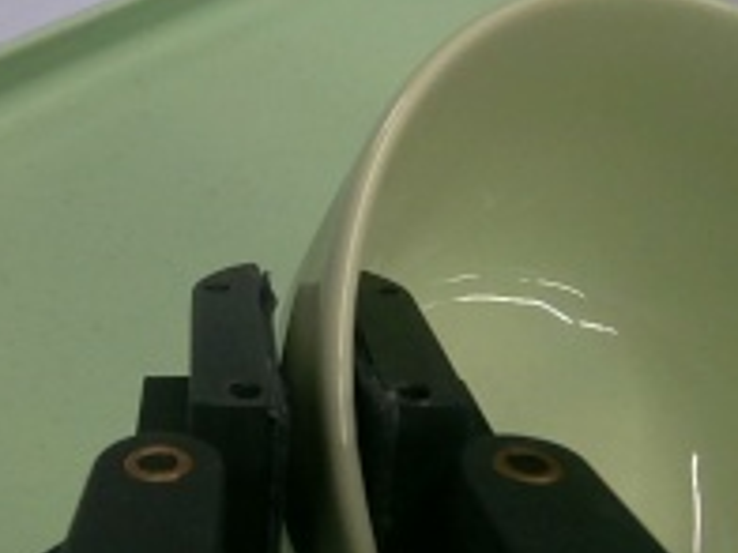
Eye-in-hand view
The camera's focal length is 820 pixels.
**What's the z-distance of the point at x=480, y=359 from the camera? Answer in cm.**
Maybe 15.0 cm.

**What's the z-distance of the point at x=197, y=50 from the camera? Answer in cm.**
Maybe 20.8 cm.

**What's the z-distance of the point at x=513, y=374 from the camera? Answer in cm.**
Maybe 15.1 cm.

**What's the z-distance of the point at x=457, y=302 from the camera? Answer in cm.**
Maybe 14.6 cm.

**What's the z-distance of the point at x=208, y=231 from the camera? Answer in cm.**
Maybe 18.5 cm.

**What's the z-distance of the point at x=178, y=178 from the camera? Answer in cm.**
Maybe 18.8 cm.

